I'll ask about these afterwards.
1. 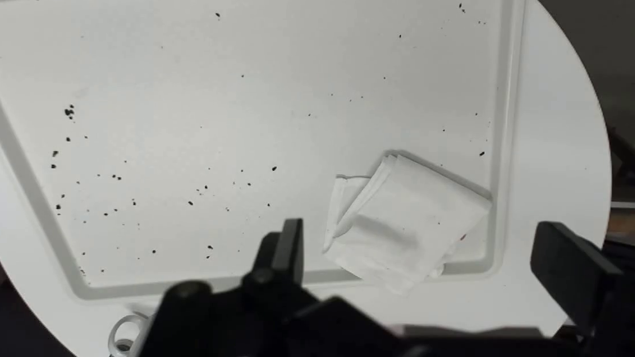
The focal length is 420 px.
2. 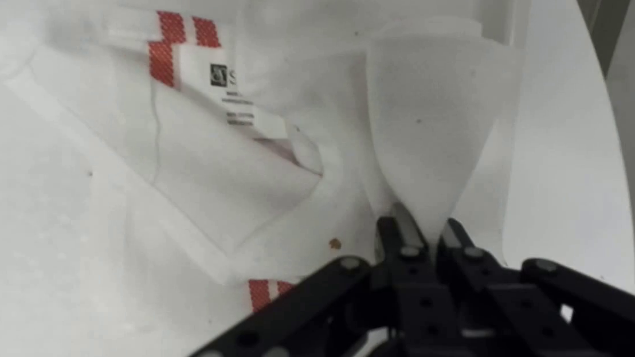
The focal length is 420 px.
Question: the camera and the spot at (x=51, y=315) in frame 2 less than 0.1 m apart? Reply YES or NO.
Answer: NO

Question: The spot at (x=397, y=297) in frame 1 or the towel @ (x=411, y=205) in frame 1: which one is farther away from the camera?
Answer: The spot at (x=397, y=297) in frame 1

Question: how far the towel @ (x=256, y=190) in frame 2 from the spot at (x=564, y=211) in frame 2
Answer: 0.199 m

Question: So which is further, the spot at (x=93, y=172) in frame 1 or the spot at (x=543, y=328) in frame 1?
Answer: The spot at (x=543, y=328) in frame 1

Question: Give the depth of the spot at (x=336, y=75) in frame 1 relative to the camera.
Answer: 0.502 m

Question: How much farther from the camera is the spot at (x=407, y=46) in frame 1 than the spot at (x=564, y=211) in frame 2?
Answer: 0.220 m

